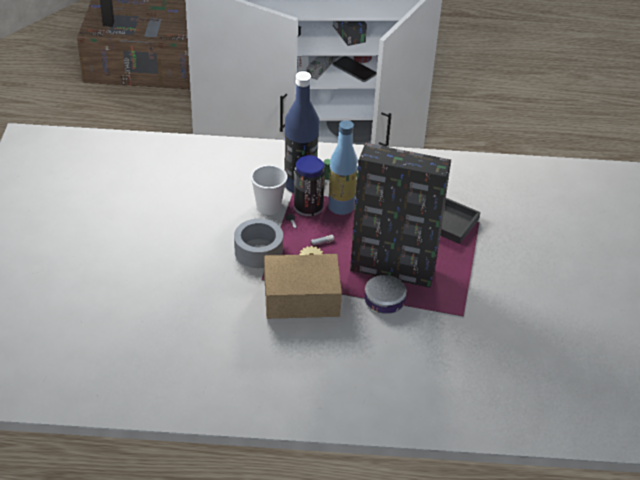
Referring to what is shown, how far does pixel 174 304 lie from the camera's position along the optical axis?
90.90 inches

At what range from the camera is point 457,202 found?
253.1cm

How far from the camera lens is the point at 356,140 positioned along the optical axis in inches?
160.85

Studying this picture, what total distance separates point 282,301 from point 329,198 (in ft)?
1.161

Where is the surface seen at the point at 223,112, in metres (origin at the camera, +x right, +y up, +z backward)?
(-0.329, 0.435, -3.829)

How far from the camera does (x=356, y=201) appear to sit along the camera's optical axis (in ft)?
7.397

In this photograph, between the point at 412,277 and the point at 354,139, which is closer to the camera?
the point at 412,277

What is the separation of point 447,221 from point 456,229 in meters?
0.031

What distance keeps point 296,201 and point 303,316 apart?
1.048 ft

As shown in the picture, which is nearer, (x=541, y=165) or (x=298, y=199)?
(x=298, y=199)

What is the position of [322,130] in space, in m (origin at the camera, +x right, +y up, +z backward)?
(0.009, 0.405, -4.147)

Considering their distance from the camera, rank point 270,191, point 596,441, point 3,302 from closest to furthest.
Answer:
point 596,441 → point 3,302 → point 270,191

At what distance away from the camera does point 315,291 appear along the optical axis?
2249 mm

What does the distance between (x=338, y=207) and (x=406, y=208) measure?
0.306 m

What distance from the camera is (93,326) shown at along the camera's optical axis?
88.89 inches

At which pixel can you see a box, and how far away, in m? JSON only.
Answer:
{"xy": [302, 286], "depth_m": 2.258}

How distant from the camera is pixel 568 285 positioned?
7.832ft

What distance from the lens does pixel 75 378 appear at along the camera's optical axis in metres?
2.160
